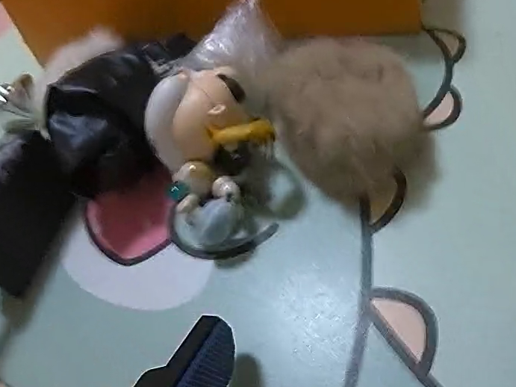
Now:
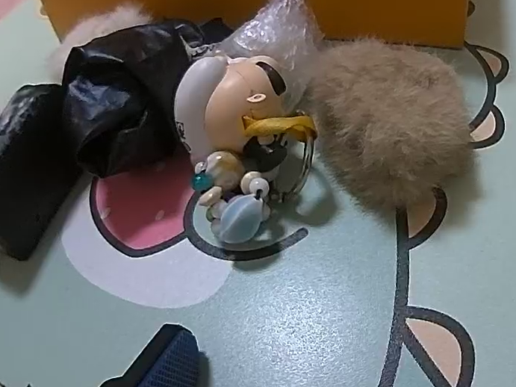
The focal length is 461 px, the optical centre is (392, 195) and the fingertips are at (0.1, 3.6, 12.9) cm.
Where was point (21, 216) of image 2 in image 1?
[23, 242]
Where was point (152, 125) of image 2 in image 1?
[131, 146]
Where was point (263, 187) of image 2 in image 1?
[233, 190]
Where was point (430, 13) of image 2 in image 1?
[383, 3]
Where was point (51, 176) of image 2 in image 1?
[46, 204]
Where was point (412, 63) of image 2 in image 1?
[361, 57]
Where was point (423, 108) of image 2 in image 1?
[370, 102]
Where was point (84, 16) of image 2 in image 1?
[60, 43]
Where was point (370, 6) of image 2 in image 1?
[324, 3]
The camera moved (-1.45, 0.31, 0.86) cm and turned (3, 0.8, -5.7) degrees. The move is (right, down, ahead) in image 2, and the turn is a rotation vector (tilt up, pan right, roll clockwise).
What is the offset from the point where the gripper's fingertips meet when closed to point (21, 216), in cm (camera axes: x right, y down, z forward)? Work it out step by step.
Match in image 1: (23, 242)
Lens distortion: too large to triangulate
Depth ≈ 12.1 cm
Right of the camera ≈ -12.9 cm
Down from the camera ≈ 0.7 cm
From the fingertips = (right, down, depth) - fingertips = (-12.9, 0.7, 12.1) - (0.1, 3.6, 12.9) = (-13.0, -2.9, -0.8) cm
Is that point where the fingertips would close? no
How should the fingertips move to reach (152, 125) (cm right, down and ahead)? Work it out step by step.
Match in image 1: (131, 146)
Lens distortion: too large to triangulate
Depth ≈ 13.2 cm
Right of the camera ≈ -7.7 cm
Down from the camera ≈ -2.2 cm
From the fingertips = (right, down, depth) - fingertips = (-7.7, -2.2, 13.2) - (0.1, 3.6, 12.9) = (-7.8, -5.8, 0.3) cm
Is that point where the fingertips would close? no
